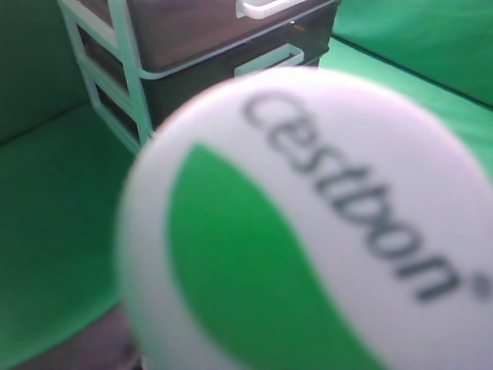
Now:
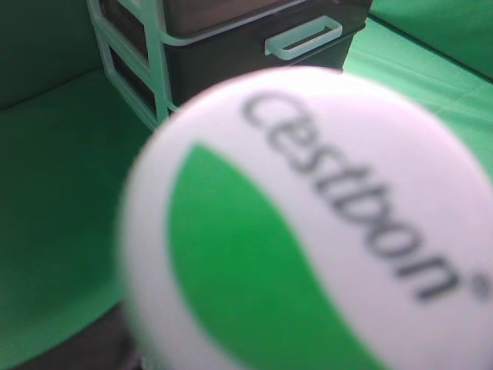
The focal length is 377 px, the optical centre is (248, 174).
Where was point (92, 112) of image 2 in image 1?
[80, 144]
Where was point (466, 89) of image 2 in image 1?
[430, 99]
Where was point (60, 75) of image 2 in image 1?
[50, 111]
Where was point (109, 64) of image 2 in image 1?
[95, 98]
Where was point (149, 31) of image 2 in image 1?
[127, 67]
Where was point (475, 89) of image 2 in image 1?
[439, 99]
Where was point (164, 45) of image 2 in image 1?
[141, 80]
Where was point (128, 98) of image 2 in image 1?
[114, 128]
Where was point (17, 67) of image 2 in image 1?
[9, 106]
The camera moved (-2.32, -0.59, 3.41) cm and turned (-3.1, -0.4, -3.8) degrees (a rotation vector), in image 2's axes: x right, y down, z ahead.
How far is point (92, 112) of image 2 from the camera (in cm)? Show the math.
Same point in image 1: (80, 144)
Lens distortion: small
Corrected for the turn = (80, 144) rotated by (3.1, 0.4, 3.8) degrees = (85, 112)
Parallax in x = 85 - 92 = -7 px, too small to triangulate
Depth by eye ≈ 51.0 cm
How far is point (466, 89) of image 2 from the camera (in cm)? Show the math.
Same point in image 1: (430, 99)
Lens distortion: small
Corrected for the turn = (430, 99) rotated by (3.1, 0.4, 3.8) degrees = (441, 90)
Parallax in x = 441 - 466 = -25 px
Pixels from centre = 441 - 248 = 193 px
Depth = (focal length · move right - pixels from centre · move ahead) / parallax = (377 · (-2.32) - 193 · 3.41) / (-25) = (-874.64 - 658.13) / (-25) = -1532.77 / (-25) = 61.3 cm
